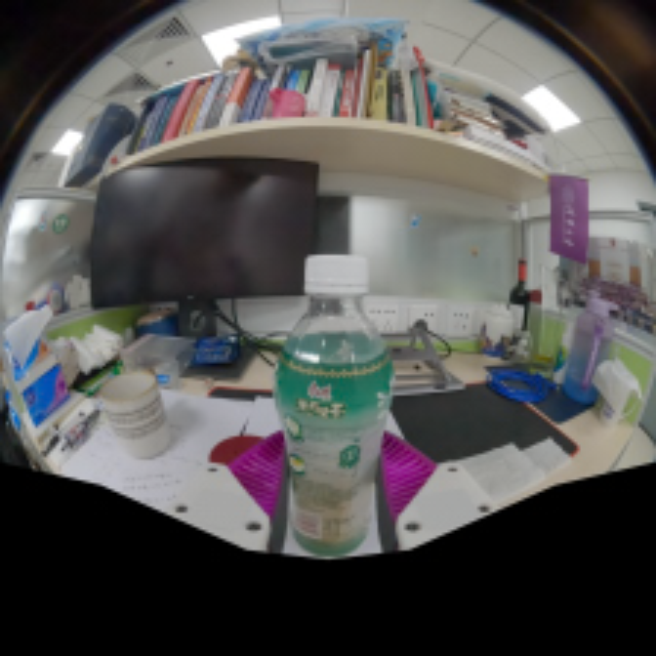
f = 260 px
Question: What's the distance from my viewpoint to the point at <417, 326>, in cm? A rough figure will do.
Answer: 63 cm

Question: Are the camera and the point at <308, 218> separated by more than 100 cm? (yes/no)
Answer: no

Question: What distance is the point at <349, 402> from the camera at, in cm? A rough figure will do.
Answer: 9 cm

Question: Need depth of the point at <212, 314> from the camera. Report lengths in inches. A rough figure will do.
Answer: 23 in

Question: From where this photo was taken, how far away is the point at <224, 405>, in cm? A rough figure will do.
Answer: 37 cm

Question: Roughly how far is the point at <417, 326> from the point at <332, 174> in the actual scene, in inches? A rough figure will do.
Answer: 18 in

